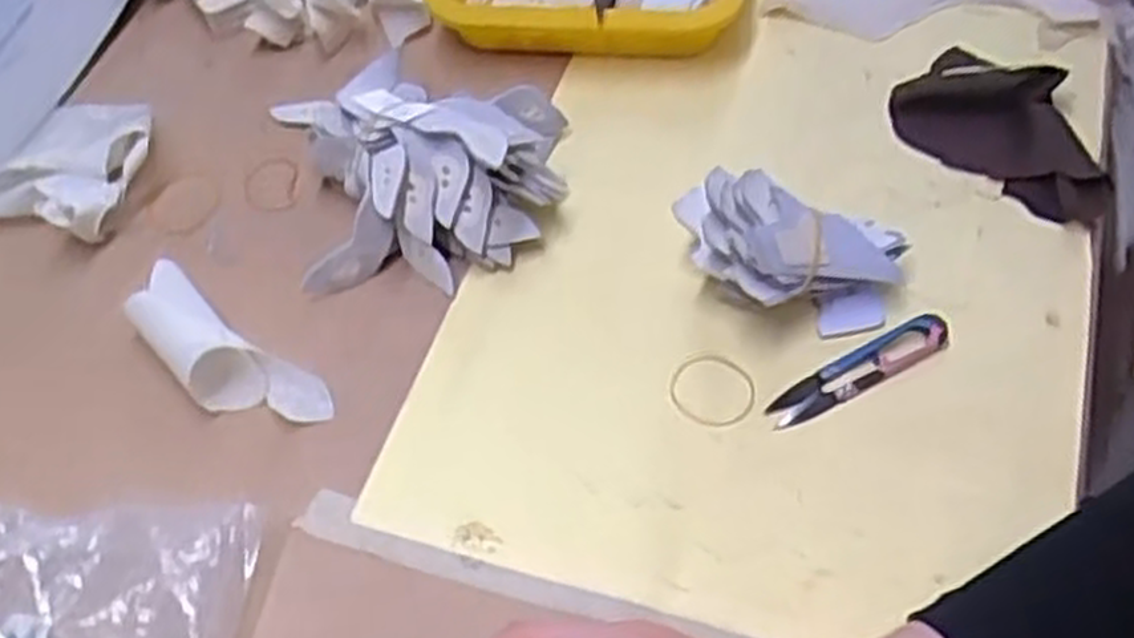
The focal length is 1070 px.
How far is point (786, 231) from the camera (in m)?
0.515
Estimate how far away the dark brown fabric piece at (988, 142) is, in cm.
61.1
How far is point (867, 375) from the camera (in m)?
0.534
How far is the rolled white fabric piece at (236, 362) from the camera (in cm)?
55.3
